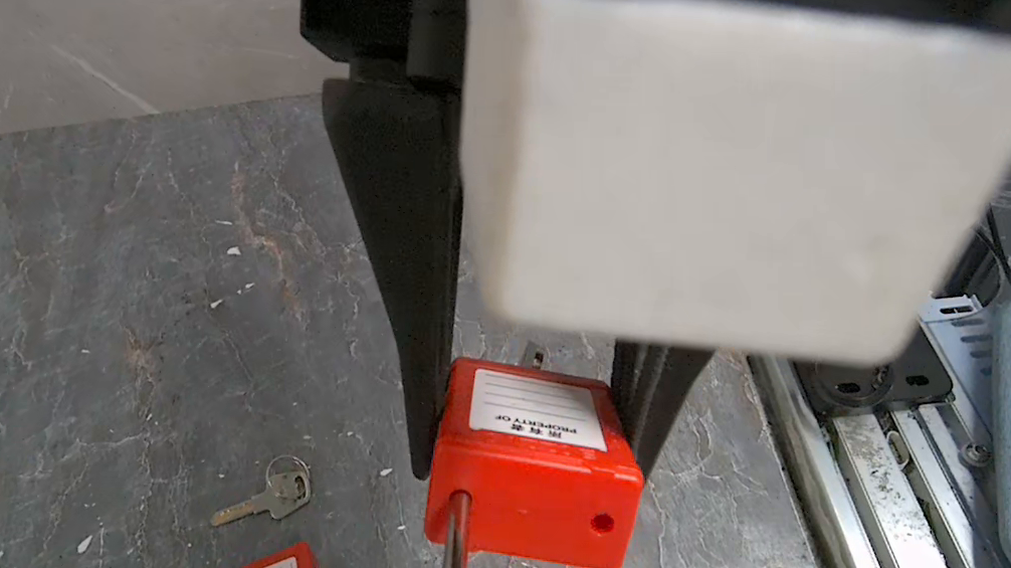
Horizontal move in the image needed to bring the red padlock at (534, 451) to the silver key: left.
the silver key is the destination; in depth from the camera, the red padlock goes farther
